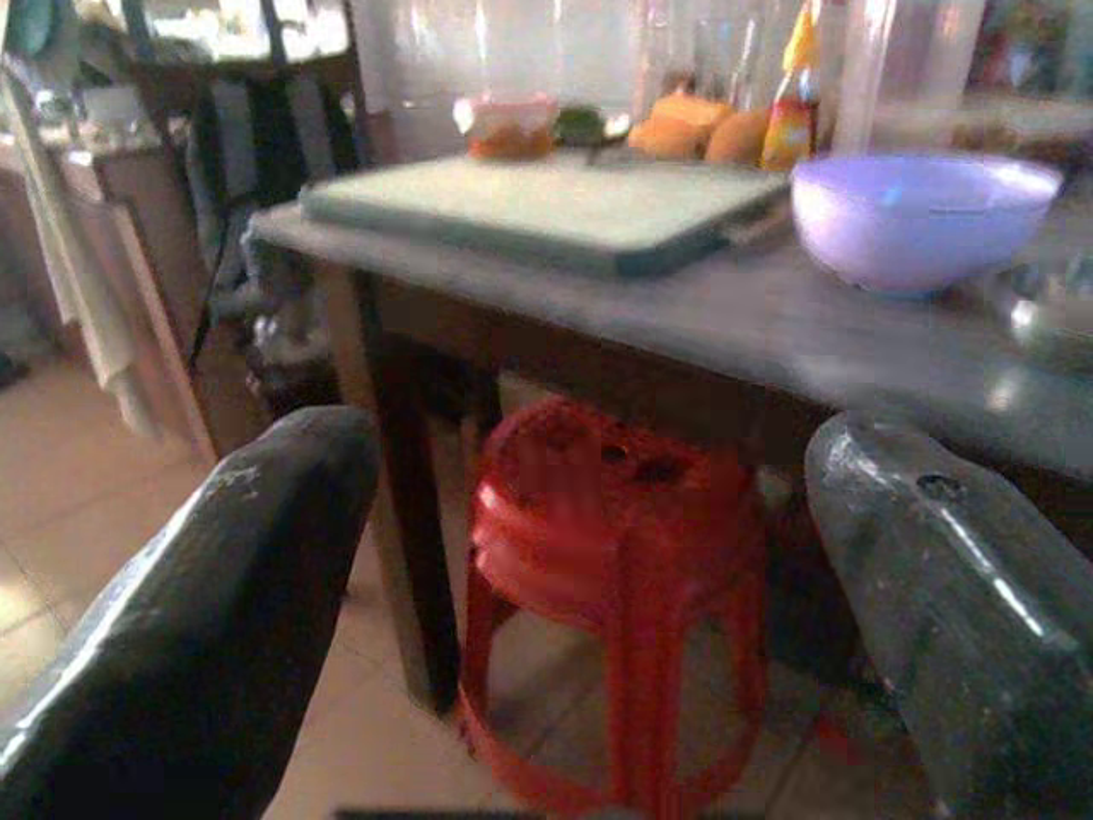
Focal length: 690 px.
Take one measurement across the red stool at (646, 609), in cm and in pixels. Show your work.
Real size ≈ 34.6 cm
Endpoints: (469, 603), (761, 614)
Apparent size = √((761 - 469)² + (614 - 603)²) = 292 px
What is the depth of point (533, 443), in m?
0.734
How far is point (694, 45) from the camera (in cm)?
86.5
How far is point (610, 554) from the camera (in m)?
0.595
